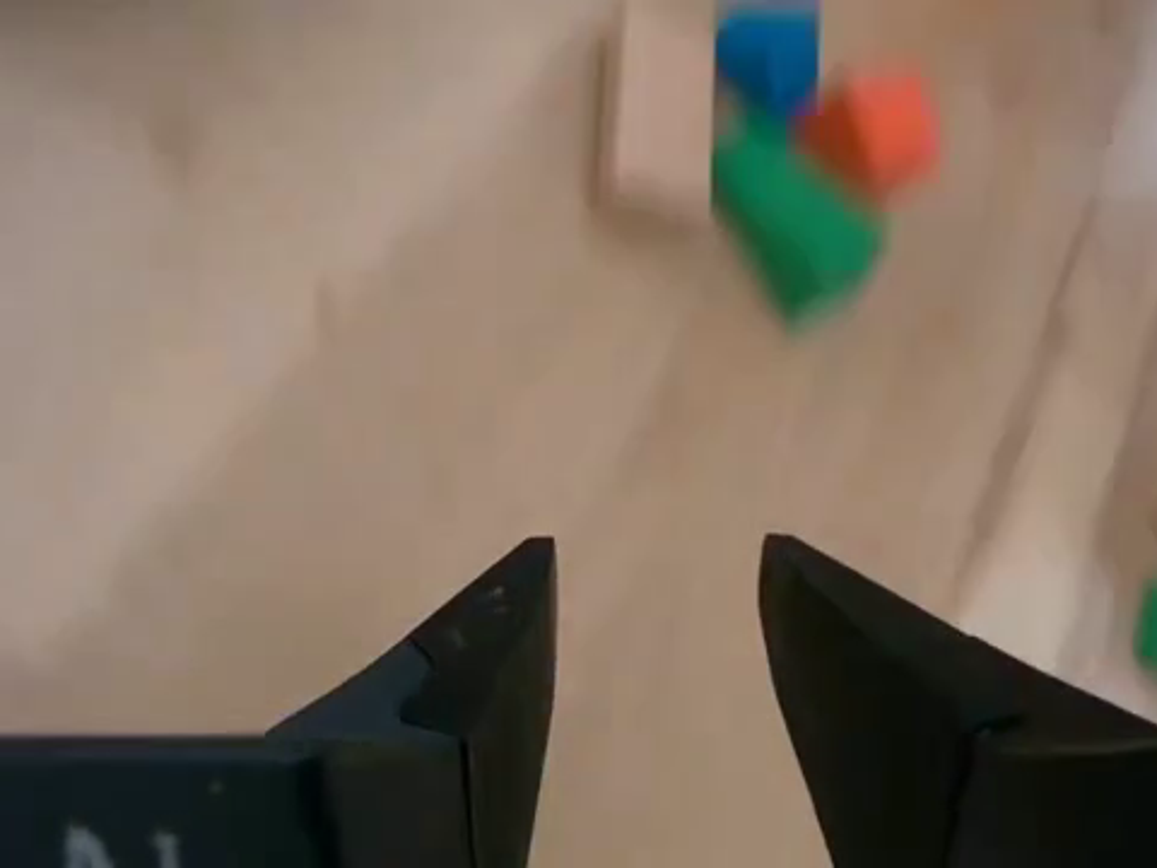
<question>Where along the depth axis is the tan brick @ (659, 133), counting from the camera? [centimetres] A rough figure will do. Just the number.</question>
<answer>20</answer>
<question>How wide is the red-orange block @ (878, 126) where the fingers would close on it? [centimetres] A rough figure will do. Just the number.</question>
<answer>4</answer>
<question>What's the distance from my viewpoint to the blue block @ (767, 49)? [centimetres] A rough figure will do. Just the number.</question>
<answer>23</answer>
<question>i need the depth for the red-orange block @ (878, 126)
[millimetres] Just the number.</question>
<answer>217</answer>
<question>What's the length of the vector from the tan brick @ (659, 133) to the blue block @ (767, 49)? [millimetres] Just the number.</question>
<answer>52</answer>
